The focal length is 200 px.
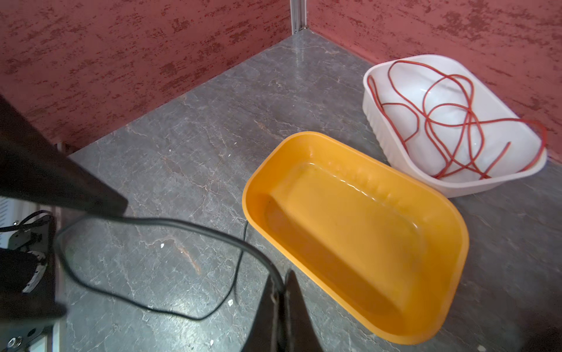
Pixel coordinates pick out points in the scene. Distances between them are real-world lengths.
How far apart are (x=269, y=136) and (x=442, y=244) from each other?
1.009ft

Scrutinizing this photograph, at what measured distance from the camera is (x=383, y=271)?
255mm

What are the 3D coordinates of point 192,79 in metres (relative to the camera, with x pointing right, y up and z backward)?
(-0.249, 0.249, -0.574)

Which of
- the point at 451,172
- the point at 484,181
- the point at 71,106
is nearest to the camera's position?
the point at 484,181

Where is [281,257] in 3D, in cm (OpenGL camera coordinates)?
(0.6, -11.7, -28.4)

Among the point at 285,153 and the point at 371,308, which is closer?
the point at 371,308

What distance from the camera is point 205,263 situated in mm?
295

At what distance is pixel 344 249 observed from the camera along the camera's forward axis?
0.900 ft

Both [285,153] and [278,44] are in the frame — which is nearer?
[285,153]

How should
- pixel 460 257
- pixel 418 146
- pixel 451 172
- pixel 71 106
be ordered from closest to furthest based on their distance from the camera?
pixel 460 257 → pixel 451 172 → pixel 418 146 → pixel 71 106

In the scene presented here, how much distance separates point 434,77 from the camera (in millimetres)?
354

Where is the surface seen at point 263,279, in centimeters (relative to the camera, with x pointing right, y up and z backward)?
(-1.9, -14.1, -27.2)

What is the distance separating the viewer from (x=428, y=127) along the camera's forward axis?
35.2cm

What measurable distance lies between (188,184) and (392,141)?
1.151ft

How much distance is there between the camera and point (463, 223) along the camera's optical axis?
212 mm

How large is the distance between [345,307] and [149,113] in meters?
0.558

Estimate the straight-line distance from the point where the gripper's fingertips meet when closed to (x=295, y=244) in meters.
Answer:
0.200

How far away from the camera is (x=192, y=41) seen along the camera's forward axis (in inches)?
20.22

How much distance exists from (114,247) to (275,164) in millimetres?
298

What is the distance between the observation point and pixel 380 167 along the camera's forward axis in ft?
0.866

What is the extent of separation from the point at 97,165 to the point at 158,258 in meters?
0.277

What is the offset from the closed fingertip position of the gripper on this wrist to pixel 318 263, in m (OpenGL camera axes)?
(0.056, -0.068, -0.175)

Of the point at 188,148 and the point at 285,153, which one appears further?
the point at 188,148

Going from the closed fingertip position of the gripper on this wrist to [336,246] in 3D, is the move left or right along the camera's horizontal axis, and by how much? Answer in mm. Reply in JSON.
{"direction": "right", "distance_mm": 84}

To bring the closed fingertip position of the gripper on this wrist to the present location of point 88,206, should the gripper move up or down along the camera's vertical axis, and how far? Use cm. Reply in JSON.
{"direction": "up", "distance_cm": 3.4}

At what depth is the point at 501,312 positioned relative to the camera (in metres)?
0.222

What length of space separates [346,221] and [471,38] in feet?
1.141
